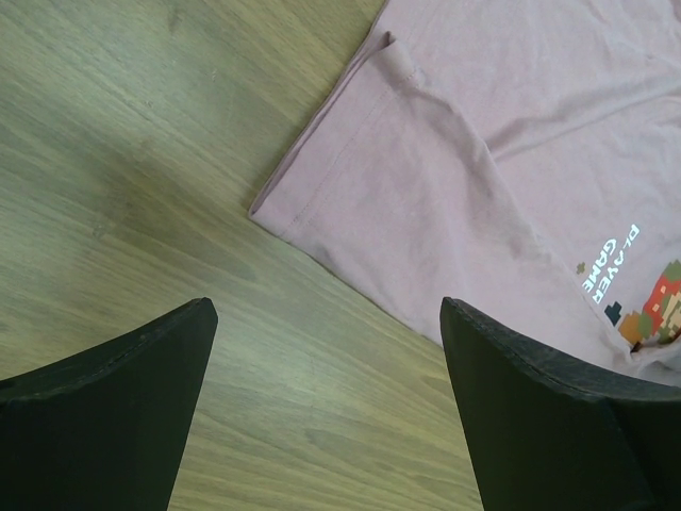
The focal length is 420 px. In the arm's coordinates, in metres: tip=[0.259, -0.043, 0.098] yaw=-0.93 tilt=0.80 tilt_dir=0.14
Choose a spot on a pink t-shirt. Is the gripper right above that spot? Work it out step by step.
Pink t-shirt: pixel (487, 160)
Where the gripper would land: (260, 261)
Error right in the picture ≈ 0.156 m
Error up in the picture ≈ 0.054 m
Picture right, in the arm's axes = (cos(yaw), sin(yaw)) = (cos(-0.93), sin(-0.93)) = (0.598, -0.802)
Picture up, in the arm's axes = (-sin(yaw), cos(yaw)) = (0.802, 0.598)
Move = error right · picture right + error up · picture up = 0.156 · (0.598, -0.802) + 0.054 · (0.802, 0.598) = (0.137, -0.093) m
Goal = tip + move = (0.259, -0.043) + (0.137, -0.093) = (0.396, -0.136) m
Length of the move = √(0.137² + (-0.093)²) = 0.166 m
Lined up (within 0.02 m)? 0.166 ≥ 0.02, so no
